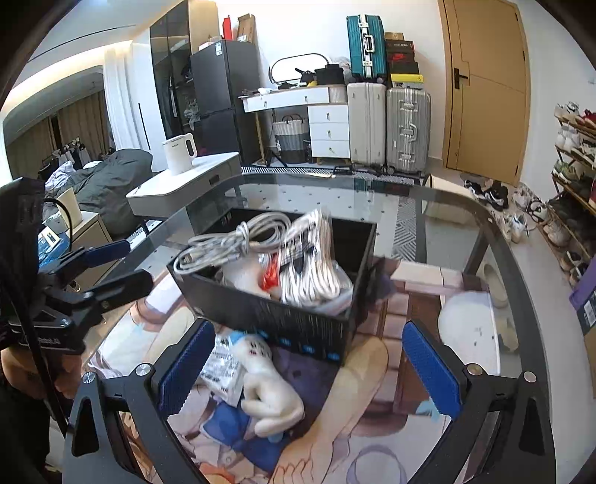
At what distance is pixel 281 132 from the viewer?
1901mm

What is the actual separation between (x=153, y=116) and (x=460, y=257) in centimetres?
349.5

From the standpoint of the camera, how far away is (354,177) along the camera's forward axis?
522mm

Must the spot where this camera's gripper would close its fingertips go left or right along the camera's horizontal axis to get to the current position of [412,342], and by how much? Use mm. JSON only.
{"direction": "right", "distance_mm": 47}

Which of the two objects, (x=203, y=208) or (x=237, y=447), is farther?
(x=203, y=208)

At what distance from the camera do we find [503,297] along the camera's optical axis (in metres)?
0.21

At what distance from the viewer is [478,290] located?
224 millimetres

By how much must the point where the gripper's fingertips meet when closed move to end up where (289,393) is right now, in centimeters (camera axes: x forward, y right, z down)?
(1.2, -1.5, 6.0)

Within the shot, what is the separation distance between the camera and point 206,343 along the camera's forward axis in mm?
92

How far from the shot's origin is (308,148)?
1.92m

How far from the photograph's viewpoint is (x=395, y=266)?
271 mm

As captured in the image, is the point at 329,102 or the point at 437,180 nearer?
the point at 437,180

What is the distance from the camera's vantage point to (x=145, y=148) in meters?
2.47

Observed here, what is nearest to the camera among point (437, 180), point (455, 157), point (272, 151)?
point (437, 180)

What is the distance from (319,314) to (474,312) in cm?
19.0

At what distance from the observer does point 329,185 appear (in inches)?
20.25

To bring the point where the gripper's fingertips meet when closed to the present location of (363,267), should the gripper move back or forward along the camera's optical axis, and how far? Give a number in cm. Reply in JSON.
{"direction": "forward", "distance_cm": 3.9}

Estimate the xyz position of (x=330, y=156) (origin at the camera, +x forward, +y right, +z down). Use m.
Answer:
(1.849, 0.183, -0.879)

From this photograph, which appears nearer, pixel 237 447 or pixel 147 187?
pixel 237 447

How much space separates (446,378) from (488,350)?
0.18 m

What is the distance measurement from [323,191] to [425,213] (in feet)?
0.75

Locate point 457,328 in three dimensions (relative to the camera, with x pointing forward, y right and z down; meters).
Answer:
(0.192, 0.153, 0.072)

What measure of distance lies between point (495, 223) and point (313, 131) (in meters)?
1.77

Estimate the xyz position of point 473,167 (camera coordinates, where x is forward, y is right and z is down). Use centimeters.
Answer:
(172.3, 164.2, -90.5)

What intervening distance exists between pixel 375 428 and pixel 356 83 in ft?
6.26

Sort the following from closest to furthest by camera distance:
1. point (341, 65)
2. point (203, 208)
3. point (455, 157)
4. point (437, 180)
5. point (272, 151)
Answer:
point (203, 208), point (437, 180), point (341, 65), point (455, 157), point (272, 151)

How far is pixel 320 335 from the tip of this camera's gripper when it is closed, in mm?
34
